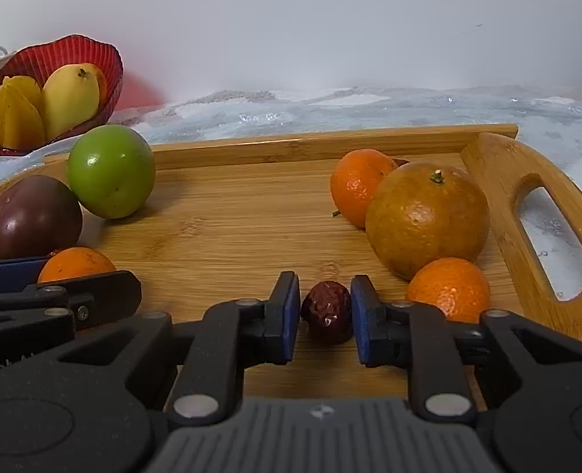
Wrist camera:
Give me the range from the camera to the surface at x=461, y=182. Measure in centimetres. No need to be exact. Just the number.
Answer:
16
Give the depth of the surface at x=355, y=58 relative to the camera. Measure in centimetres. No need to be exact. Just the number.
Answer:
54
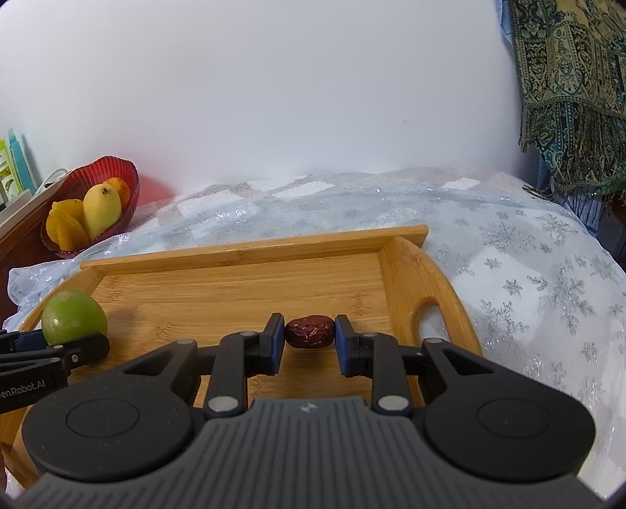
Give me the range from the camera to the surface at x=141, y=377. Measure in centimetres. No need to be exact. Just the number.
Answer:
6
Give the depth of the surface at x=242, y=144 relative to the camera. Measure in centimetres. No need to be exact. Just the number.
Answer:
49
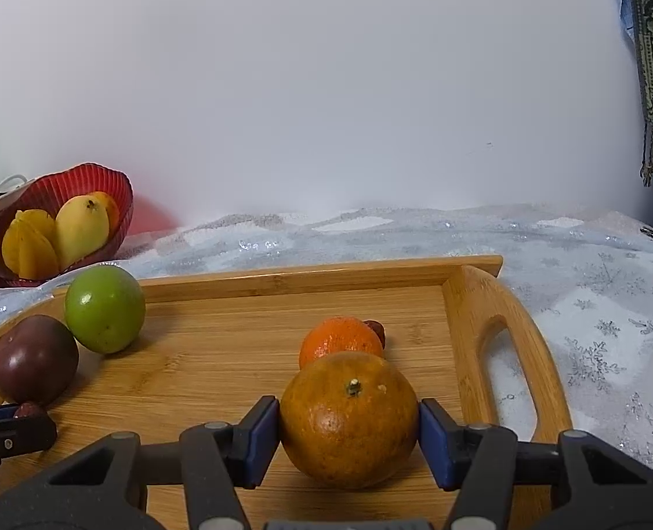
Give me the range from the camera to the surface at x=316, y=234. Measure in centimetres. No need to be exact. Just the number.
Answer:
46
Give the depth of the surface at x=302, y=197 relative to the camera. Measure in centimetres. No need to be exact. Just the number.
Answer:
60
